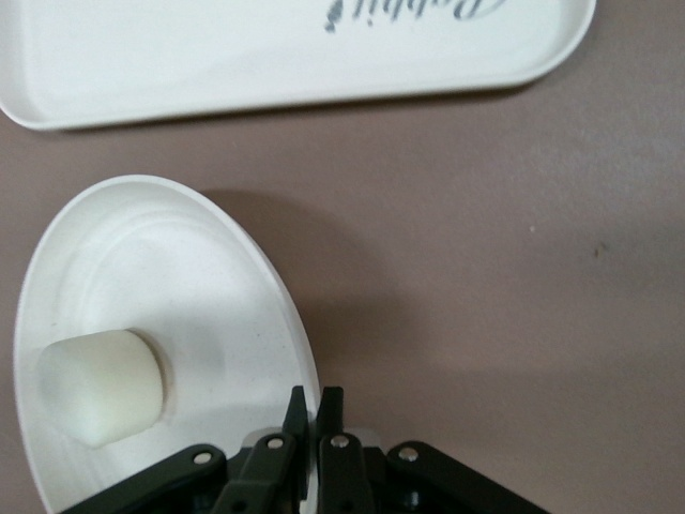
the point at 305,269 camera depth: 20.7 cm.
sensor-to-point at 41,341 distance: 19.3 cm.
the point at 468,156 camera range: 19.1 cm.
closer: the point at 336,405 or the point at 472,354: The point at 336,405.
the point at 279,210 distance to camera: 20.9 cm.
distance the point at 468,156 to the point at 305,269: 9.4 cm.
